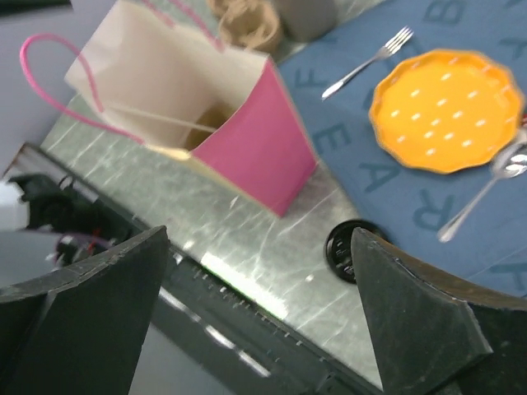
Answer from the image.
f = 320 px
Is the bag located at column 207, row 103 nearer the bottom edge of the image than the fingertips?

No

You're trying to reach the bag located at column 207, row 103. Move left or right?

Left

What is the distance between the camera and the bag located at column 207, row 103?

Approx. 550mm

